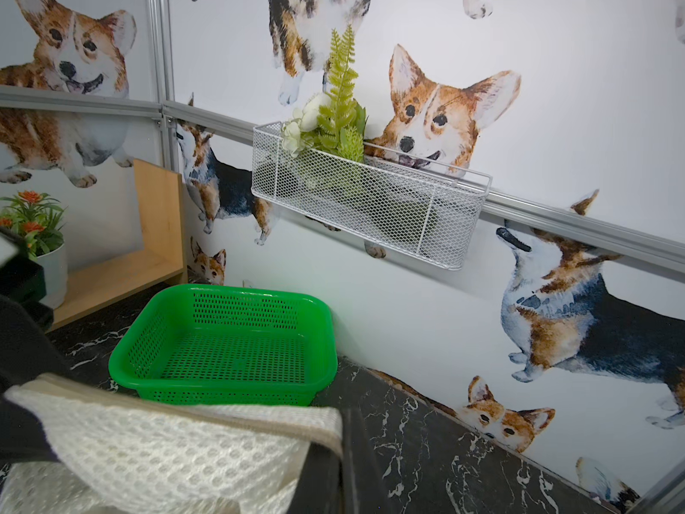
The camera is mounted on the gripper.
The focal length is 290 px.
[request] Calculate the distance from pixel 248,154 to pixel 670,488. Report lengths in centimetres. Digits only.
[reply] 97.7
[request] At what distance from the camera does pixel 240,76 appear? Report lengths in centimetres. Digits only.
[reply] 63.1
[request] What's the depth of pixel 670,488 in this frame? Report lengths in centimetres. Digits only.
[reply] 46.3
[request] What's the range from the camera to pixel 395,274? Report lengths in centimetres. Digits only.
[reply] 61.1
